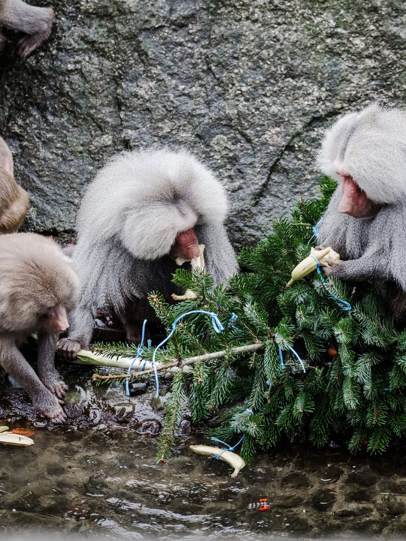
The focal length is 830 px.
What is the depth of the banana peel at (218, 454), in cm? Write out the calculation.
Edges: (190, 445), (236, 476)
Real size ≈ 29.6 cm
Size in pixels = √((236 − 190)² + (476 − 445)²) = 55 px
Distance = focal length × real size / size in pixels = 830 × 29.6 / 55 = 446.7 cm
